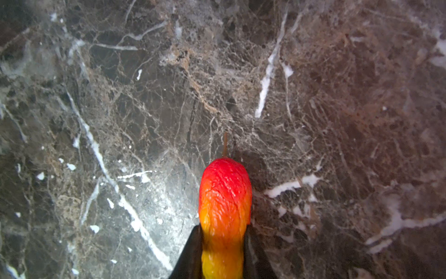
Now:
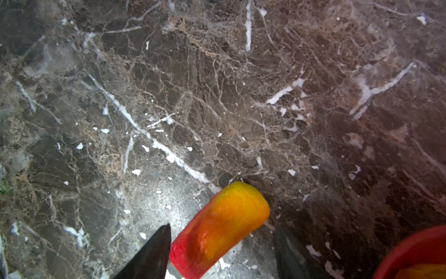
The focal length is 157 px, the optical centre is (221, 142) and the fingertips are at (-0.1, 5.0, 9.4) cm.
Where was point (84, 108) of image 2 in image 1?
[54, 132]
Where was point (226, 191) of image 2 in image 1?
out of view
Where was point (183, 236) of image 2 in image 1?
out of view
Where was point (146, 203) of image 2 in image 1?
[98, 269]
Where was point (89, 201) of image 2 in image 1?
[38, 245]
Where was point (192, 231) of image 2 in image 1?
out of view
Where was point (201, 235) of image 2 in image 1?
out of view
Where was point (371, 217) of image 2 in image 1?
out of view
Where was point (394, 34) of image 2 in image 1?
out of view
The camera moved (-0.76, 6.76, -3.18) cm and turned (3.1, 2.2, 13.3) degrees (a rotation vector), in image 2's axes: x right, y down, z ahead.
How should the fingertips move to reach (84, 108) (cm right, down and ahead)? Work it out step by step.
Match in image 1: (54, 132)
Lens distortion: small
With the camera's turn undone = (54, 132) rotated by (-3.1, -2.2, -13.3) degrees = (43, 181)
Shift in y = 181 - 108 = 73 px
Pixels from centre = 181 - 142 = 39 px
Depth = (focal length · move down - pixels from centre · move ahead) / shift = (157 · 6.76 - 39 · (-3.18)) / 73 = (1061.32 - (-124.02)) / 73 = 1185.34 / 73 = 16.2 cm
Right of the camera ≈ -14.2 cm
Down from the camera ≈ -3.3 cm
From the fingertips = (right, down, depth) - fingertips = (-14.2, -3.3, 16.2) - (-0.1, 5.0, 9.4) = (-14.1, -8.3, 6.8) cm
Between the fingers? no
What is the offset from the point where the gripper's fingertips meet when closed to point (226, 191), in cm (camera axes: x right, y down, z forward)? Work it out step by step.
Match in image 1: out of view, so can't triangulate
Depth ≈ 11.5 cm
Right of the camera ≈ 0.3 cm
Down from the camera ≈ 3.4 cm
From the fingertips = (right, down, depth) - fingertips = (0.3, 3.4, 11.5) - (-0.1, 5.0, 9.4) = (0.4, -1.6, 2.1) cm
Between the fingers? no
